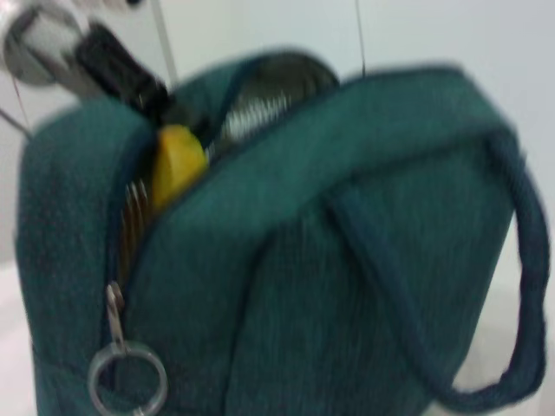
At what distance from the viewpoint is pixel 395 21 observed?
54.6 cm

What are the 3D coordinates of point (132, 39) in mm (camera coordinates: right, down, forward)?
(-357, -404, 1252)

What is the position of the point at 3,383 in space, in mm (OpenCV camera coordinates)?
(-233, 145, 441)

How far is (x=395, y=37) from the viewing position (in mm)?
553

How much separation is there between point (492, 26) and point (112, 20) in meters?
1.004

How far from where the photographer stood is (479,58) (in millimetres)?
471

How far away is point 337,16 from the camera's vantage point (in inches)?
24.57

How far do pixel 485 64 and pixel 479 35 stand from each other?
0.083ft

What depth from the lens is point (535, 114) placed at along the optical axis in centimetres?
44.5

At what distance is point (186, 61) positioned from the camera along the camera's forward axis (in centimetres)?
112.3

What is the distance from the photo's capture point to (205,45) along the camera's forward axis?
1004 mm

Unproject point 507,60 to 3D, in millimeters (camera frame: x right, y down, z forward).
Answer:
(189, -126, 448)

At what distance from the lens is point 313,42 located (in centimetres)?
68.5

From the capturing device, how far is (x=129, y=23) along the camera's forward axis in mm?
1239
